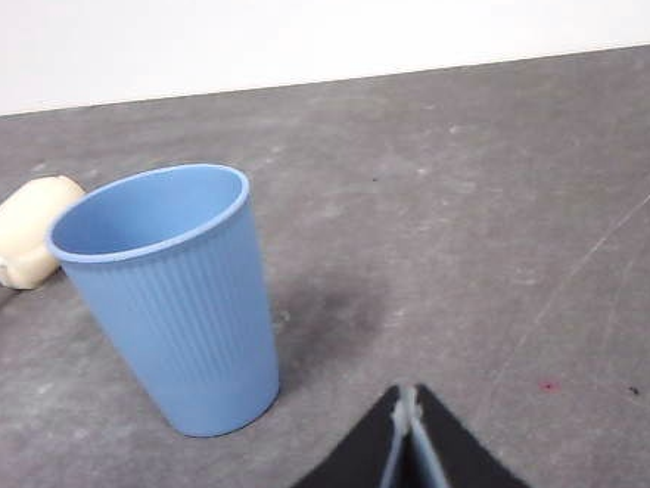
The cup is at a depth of 0.234 m.
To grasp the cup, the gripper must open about 0.066 m.
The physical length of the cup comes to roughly 0.120 m.
